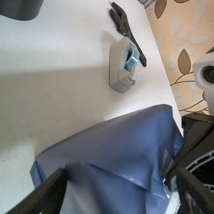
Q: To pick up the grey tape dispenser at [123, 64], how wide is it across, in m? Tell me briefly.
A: To fit around the grey tape dispenser at [123, 64], the fingers should spread 0.065m.
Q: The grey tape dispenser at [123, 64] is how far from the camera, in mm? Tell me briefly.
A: Measured from the camera, the grey tape dispenser at [123, 64] is 271mm away.
